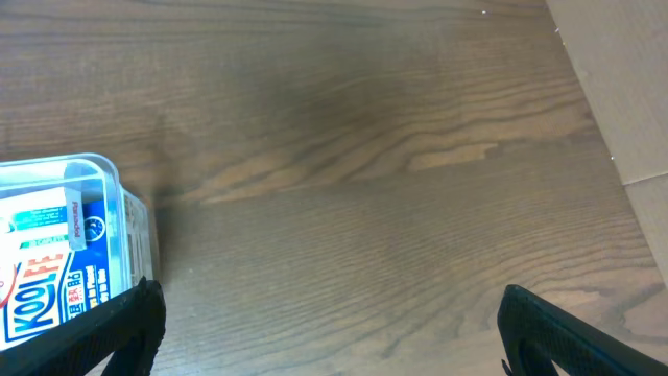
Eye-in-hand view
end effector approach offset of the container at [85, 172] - 16.7 cm
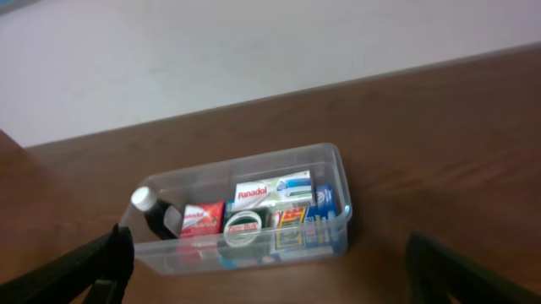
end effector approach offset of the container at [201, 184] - 32.0 cm
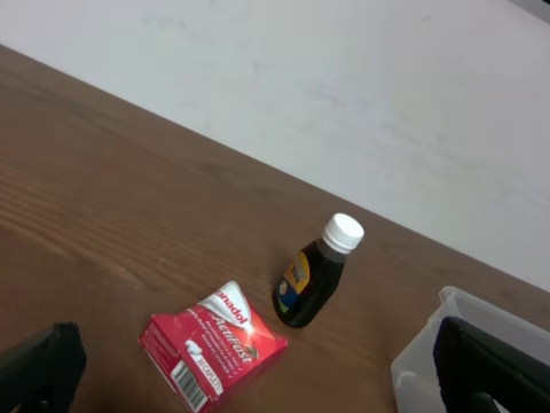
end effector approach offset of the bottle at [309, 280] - 19.1 cm
